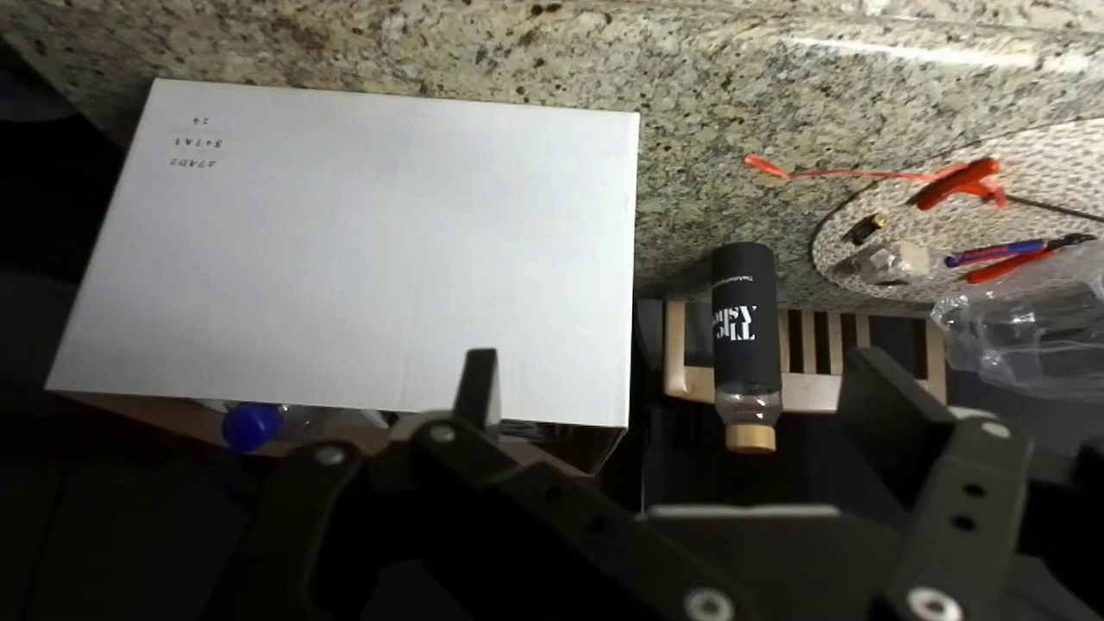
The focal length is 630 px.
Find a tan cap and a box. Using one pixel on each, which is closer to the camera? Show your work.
Tan cap: pixel (749, 438), depth ≈ 64.8 cm
Box: pixel (350, 234), depth ≈ 45.7 cm
Comparison: 45.7 < 64.8
Answer: box
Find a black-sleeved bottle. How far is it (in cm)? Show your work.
Pixel: (745, 279)
Edge pixels: (743, 242), (750, 451)
Apparent span = √((750 − 743)² + (451 − 242)²) = 209 px
Real span ≈ 23.5 cm
Depth = focal length × real span / apparent span = 630 × 23.5 / 209 = 70.8 cm
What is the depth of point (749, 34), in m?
0.439
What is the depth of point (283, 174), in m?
0.475
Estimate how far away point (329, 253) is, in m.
0.450
